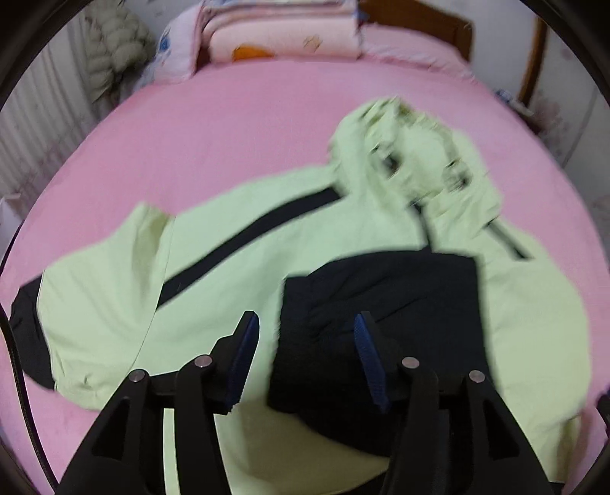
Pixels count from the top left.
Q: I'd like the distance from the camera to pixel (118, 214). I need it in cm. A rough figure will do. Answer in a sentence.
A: Pixel (118, 214) is at a depth of 26 centimetres.
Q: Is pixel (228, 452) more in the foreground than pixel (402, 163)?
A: yes
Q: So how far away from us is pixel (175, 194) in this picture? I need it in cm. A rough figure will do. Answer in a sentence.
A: The depth at pixel (175, 194) is 27 centimetres.
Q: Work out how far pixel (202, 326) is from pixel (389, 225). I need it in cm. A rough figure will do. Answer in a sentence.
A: A string stretched from pixel (202, 326) to pixel (389, 225) would measure 19 centimetres.
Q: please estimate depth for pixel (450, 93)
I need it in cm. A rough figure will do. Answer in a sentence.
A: From where the picture was taken, pixel (450, 93) is about 52 centimetres away.
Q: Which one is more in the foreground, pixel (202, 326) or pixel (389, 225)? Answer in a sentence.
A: In the depth comparison of pixel (202, 326) and pixel (389, 225), the closer one is pixel (202, 326).
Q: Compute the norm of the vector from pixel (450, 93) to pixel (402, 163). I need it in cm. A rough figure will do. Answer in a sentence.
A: The estimated distance from pixel (402, 163) to pixel (450, 93) is 63 centimetres.
